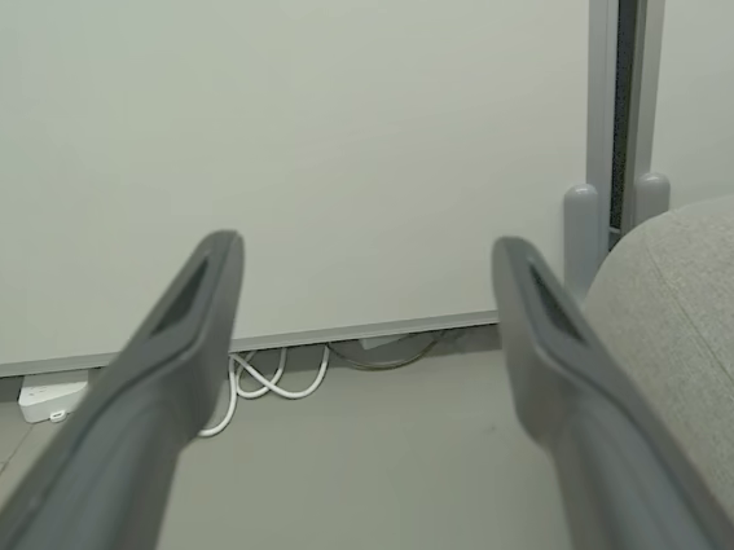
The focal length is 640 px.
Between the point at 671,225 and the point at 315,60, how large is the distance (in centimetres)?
38.2

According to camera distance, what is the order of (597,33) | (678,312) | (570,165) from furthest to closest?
(570,165) > (597,33) > (678,312)

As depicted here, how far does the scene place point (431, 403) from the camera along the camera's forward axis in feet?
2.639

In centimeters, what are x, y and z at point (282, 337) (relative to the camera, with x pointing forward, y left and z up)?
(82.7, 10.9, -7.9)

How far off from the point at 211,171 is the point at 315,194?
11.8 centimetres

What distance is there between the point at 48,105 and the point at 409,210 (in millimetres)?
410

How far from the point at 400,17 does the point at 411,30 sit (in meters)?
0.017

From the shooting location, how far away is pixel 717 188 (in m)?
0.725

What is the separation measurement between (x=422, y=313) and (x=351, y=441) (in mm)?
177

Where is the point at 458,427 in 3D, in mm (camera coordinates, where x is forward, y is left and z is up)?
(761, -108, -178)

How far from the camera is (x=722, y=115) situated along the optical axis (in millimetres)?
678

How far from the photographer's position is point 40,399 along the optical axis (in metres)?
0.866

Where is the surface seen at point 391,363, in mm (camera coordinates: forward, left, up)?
(873, -33, -118)

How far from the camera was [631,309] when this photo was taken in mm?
408

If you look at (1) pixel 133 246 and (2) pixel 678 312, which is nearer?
(2) pixel 678 312

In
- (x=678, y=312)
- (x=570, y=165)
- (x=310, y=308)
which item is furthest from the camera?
(x=310, y=308)

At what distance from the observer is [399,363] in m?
0.872

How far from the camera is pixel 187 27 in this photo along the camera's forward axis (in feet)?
2.036

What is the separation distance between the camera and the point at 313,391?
0.848 meters

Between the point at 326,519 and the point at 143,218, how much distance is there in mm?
392

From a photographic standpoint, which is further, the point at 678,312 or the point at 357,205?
the point at 357,205

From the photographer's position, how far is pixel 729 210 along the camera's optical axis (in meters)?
0.423

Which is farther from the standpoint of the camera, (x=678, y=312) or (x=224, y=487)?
(x=224, y=487)
